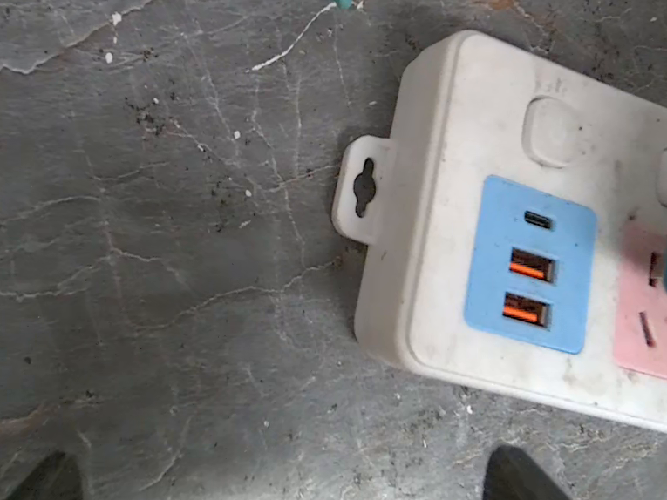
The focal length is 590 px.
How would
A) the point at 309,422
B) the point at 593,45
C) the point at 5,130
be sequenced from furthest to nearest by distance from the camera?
the point at 593,45
the point at 309,422
the point at 5,130

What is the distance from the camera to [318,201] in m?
0.159

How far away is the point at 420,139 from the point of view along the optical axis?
14.3cm

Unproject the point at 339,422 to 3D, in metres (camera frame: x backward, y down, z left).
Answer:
(-0.161, 0.041, -0.001)

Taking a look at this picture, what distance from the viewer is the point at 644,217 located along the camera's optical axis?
15.8cm

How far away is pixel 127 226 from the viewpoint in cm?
14.1

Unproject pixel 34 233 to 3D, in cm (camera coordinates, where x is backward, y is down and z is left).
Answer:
(-13.4, -0.4, 7.1)

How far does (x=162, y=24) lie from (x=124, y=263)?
2.29 inches

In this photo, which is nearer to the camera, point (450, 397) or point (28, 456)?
point (28, 456)

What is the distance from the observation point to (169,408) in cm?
14.5

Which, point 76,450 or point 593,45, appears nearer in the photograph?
point 76,450

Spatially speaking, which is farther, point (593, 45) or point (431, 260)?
point (593, 45)

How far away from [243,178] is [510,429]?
0.101 meters

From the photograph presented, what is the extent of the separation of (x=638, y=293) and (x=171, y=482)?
0.404 ft

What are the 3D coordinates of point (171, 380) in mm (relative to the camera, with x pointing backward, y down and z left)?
(-145, 29, 40)

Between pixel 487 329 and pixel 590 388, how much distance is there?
31 mm

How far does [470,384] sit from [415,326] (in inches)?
0.77

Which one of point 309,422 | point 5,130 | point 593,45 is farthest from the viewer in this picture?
point 593,45

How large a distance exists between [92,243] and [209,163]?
3.4 cm

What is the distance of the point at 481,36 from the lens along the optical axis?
0.463 feet

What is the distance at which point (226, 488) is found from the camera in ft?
0.494

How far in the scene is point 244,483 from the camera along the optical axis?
0.500ft

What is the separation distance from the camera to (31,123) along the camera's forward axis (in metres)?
0.133
